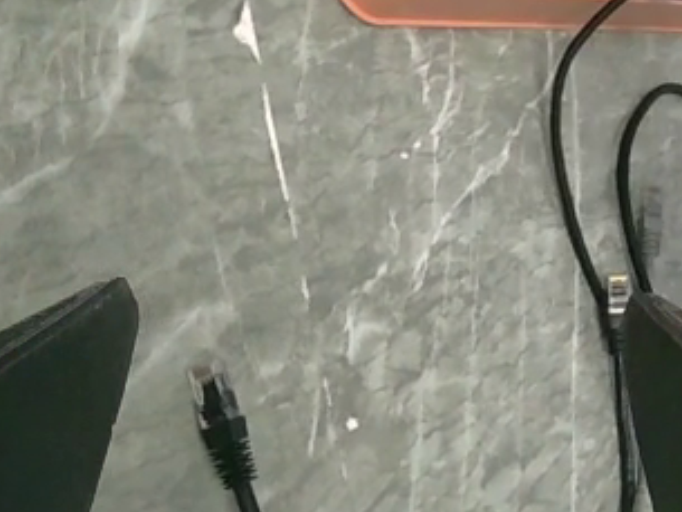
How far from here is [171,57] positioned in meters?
0.33

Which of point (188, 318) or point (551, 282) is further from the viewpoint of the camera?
point (551, 282)

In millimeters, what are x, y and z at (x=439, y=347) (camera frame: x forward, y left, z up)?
(386, -44, -40)

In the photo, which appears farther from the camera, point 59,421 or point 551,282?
point 551,282

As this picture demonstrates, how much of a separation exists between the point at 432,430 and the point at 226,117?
0.514 feet

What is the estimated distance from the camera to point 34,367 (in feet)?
0.38

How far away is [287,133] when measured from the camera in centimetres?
35.4

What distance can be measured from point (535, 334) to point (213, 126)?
19.2 centimetres

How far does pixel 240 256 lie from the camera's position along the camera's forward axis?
331 mm

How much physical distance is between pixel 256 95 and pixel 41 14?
8.6 centimetres

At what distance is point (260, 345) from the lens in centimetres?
33.1

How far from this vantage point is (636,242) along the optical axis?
1.601 feet

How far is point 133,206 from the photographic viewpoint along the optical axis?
30.8cm

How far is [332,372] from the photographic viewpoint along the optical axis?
0.35 metres

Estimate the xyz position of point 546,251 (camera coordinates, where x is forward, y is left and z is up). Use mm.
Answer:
(444, -106, 2)

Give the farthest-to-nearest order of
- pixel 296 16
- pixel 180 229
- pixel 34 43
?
pixel 296 16 > pixel 180 229 > pixel 34 43

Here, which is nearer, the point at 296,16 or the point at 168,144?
the point at 168,144

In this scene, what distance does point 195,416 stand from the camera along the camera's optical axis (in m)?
0.31

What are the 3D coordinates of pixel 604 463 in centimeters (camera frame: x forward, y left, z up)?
(44.3, -13.5, -10.6)

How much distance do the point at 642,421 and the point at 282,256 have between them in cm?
22.2

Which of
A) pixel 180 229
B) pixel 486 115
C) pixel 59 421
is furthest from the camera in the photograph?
pixel 486 115

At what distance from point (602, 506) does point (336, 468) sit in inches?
6.66

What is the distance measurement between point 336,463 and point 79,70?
0.17 m
